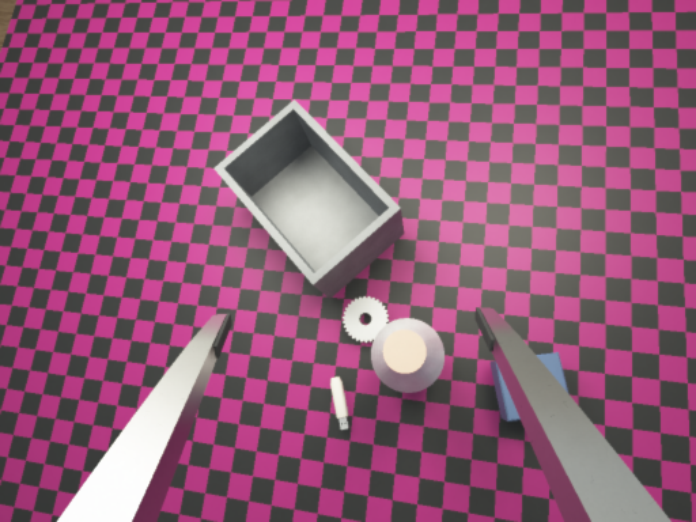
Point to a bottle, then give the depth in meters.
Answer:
(408,355), 0.330 meters

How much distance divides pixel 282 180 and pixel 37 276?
340 millimetres

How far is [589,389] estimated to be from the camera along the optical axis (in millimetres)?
479

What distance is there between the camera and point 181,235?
59.1cm

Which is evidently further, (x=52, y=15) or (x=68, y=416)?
(x=52, y=15)

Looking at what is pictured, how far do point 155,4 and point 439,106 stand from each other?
441mm

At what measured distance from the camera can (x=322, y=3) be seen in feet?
2.098

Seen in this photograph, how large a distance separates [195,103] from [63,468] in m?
0.471

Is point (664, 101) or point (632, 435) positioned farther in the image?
point (664, 101)

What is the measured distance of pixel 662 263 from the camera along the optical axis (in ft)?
1.629

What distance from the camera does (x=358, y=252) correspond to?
47.8 centimetres

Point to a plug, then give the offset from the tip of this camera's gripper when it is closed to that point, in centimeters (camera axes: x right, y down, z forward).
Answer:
(340, 401), offset (-1.0, 12.9, 33.5)

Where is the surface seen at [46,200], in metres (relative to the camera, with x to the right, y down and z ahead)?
(-0.401, -0.081, 0.634)

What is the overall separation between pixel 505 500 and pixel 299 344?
261mm

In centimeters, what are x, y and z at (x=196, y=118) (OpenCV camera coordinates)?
(-20.0, -18.7, 62.8)

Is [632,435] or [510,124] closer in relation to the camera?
[632,435]

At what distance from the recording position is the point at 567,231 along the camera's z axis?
1.703ft

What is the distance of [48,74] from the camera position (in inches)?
26.97

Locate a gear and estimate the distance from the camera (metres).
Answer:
(356, 314), 0.522 metres

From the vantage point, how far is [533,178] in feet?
1.767

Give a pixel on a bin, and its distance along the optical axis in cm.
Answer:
(313, 199), 57.2 cm
